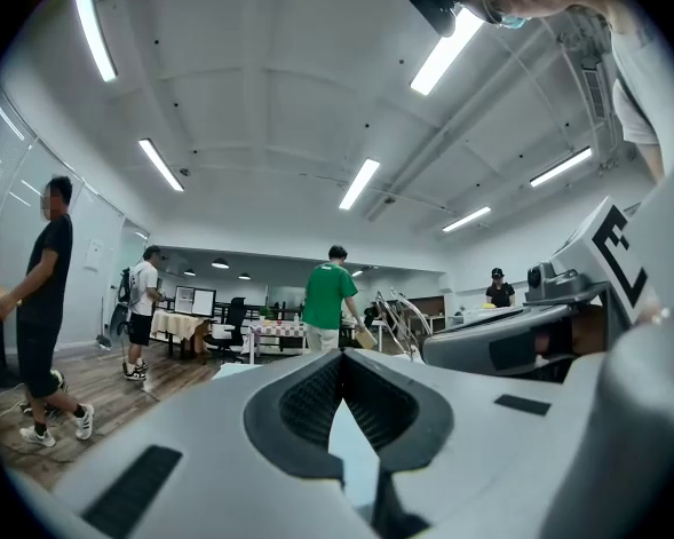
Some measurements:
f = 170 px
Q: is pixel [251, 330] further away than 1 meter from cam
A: yes
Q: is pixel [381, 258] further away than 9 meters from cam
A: no
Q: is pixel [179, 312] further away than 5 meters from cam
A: no
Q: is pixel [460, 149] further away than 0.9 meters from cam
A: yes
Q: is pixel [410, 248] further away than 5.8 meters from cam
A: no
